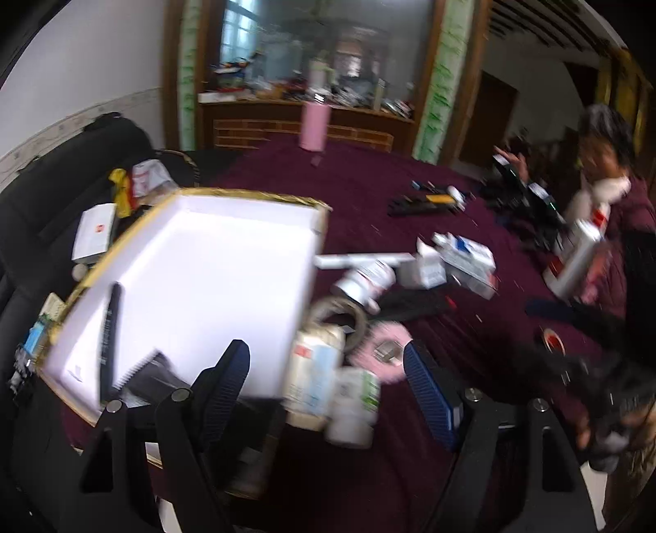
[request] Give the 3D distance separating point x=397, y=453 and point x=212, y=162. In centimetres, please. Just the number.
[reply] 133.9
[request] Is point x=158, y=125 more distant from the camera than 300 centimeters? Return a boolean.
[reply] False
[request] Estimate how far from the lens point x=134, y=221 is. In centimetres, please. Just the number.
[reply] 82.0
[request] How far into the scene is point x=437, y=235, counting from the camera? In centimetres, please. Just the number.
[reply] 37.8
[request] What distance is point x=376, y=490 from the camera at? In centimetres, please. Just the number.
[reply] 13.3
[request] What's the front-to-back distance from point x=397, y=453 to point x=290, y=147, relative to the camera? In centimetres, please. Just the number.
[reply] 48.1
[request] How far back from the lens is point x=212, y=162? In centimetres, please. Just the number.
[reply] 109.5
